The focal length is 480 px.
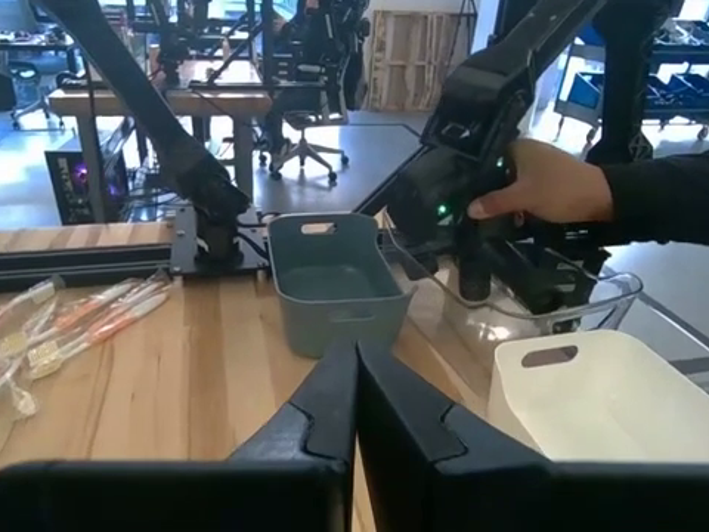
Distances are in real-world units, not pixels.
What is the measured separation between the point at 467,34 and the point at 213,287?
15.472 ft

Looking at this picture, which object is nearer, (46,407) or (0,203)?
(46,407)

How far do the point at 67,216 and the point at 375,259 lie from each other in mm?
2327

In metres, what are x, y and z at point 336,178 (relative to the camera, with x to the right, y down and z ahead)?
(-0.132, -0.602, 3.289)

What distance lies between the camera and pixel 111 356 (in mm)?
475

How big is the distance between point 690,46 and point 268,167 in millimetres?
3887

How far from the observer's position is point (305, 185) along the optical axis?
10.384 feet

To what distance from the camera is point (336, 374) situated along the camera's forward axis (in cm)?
8.5

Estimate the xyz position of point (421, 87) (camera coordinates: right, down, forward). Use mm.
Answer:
(659, -1769, 4826)

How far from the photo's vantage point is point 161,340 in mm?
505

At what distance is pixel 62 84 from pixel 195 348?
1.783 meters

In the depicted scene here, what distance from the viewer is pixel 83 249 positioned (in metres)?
0.636

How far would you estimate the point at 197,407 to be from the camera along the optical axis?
0.428m

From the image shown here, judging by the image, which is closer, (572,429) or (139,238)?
(572,429)

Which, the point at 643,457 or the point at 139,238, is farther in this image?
the point at 139,238

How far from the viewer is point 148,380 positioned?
0.451 meters

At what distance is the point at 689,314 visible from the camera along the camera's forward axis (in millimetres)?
2227

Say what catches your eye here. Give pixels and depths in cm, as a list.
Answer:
- teal bin [337,281]: 62.3 cm
- white tray [610,392]: 44.1 cm
